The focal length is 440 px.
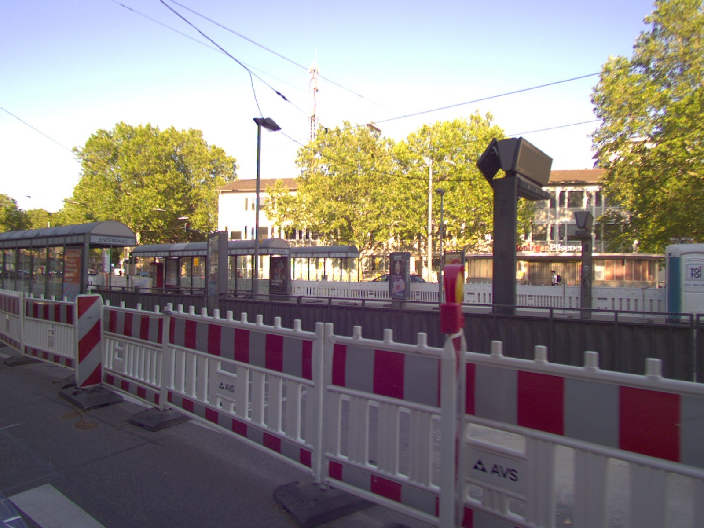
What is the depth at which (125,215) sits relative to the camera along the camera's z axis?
53473 mm

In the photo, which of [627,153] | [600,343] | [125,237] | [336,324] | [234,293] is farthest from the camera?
[627,153]

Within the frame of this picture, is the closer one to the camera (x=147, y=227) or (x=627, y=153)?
(x=627, y=153)

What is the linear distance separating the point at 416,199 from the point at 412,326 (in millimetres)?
35530

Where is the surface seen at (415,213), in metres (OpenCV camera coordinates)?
(6.21, -4.85, 44.00)

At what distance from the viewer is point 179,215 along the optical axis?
208 ft

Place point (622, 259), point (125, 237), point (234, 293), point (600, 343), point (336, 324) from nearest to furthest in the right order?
point (600, 343) < point (336, 324) < point (234, 293) < point (125, 237) < point (622, 259)

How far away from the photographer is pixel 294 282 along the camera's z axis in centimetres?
2213

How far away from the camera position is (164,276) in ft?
89.5

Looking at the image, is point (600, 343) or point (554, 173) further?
point (554, 173)

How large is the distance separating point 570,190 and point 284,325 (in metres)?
51.3

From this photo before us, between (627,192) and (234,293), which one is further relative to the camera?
(627,192)

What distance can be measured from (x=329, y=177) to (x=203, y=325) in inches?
1505

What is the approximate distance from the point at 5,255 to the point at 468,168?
35.9 metres

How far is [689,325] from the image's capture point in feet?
41.2

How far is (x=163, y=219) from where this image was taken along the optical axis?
57677mm

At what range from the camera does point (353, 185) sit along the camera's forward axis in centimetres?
4092

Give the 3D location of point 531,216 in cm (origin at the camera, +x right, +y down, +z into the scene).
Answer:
(1797, -462, 4554)

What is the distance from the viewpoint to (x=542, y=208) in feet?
171

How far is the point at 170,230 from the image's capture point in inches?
2425

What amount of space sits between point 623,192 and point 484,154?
26.8 meters

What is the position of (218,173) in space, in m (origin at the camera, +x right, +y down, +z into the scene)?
(-21.58, -14.21, 69.61)

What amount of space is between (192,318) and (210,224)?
58435mm
